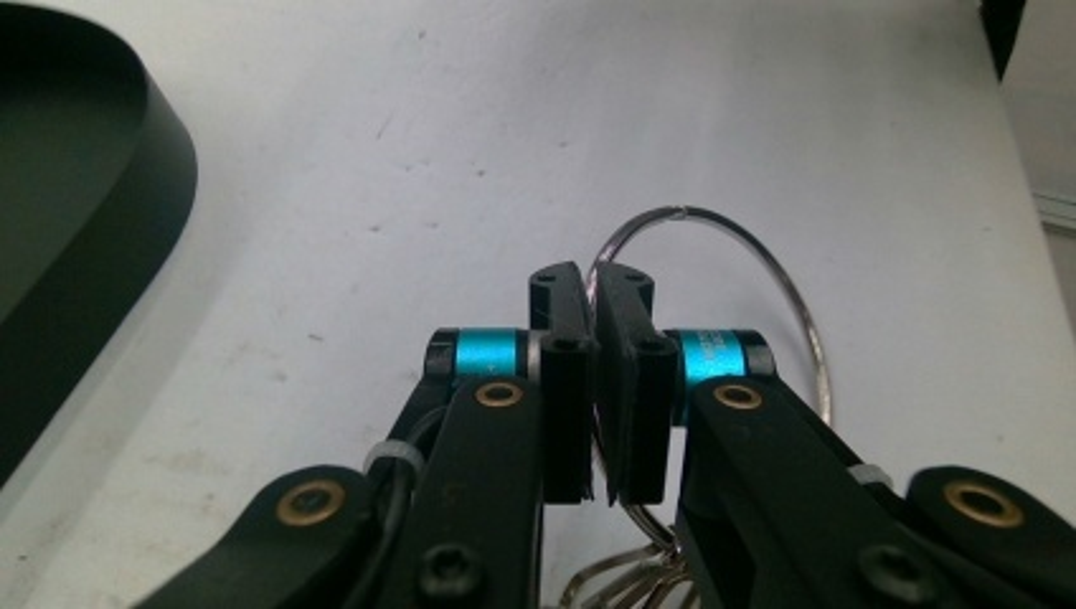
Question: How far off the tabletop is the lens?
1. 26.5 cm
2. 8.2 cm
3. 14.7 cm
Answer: 3

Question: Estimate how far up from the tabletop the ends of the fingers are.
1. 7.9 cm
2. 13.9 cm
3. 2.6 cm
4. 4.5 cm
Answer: 4

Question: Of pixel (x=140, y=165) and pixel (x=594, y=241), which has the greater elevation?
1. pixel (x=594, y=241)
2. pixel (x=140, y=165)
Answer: 2

